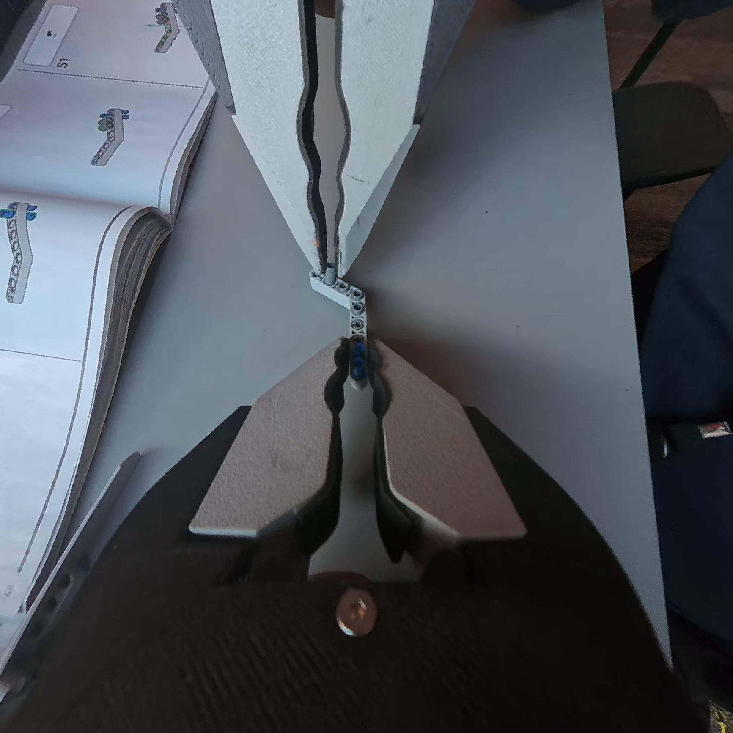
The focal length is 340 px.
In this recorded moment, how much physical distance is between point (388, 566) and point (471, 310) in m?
0.121

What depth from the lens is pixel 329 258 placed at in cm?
17.2

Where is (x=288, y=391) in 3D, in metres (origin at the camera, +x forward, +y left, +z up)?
(0.100, 0.023, -0.007)

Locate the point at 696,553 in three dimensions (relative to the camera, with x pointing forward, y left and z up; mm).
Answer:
(228, -219, -124)

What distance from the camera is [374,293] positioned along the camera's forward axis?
170 millimetres

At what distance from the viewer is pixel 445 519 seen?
66mm

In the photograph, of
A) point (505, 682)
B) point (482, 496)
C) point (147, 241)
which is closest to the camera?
point (505, 682)

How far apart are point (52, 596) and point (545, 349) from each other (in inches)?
8.81

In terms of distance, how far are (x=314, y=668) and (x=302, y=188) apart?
0.438 feet

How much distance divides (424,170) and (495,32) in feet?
0.402

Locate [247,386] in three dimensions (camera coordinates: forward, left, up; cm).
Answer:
(15.5, 5.5, -0.9)

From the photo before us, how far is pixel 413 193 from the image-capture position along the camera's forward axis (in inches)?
7.43

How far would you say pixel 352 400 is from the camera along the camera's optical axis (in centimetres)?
15.4

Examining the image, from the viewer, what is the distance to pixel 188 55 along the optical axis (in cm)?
21.3

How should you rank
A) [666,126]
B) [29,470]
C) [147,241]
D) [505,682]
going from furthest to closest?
[666,126]
[147,241]
[29,470]
[505,682]

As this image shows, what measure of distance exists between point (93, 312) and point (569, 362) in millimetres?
212

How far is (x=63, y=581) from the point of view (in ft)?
0.403

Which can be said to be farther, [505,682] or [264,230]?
[264,230]

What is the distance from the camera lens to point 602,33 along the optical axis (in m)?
0.229

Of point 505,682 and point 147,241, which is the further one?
point 147,241

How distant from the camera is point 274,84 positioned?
0.106 metres

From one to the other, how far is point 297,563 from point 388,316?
0.120 meters
